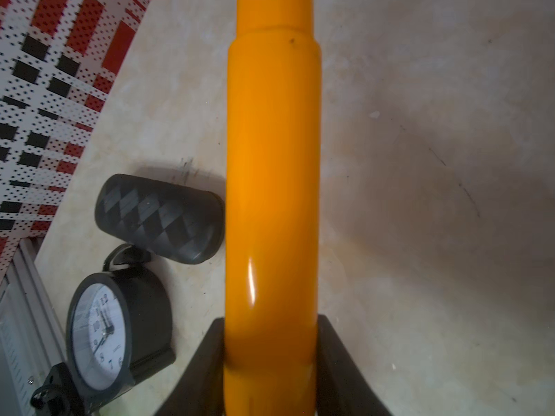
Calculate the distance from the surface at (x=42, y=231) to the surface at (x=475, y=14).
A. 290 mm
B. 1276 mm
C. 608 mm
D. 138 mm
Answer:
C
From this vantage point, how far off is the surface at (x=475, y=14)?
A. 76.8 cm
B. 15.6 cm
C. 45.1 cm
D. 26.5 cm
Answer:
B
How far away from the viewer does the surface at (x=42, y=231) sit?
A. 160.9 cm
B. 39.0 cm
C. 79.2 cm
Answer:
B
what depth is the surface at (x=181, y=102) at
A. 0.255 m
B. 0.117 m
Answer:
A
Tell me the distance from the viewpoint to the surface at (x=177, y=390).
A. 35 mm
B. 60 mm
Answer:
B
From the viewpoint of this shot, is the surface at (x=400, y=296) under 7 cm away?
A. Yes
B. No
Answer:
B
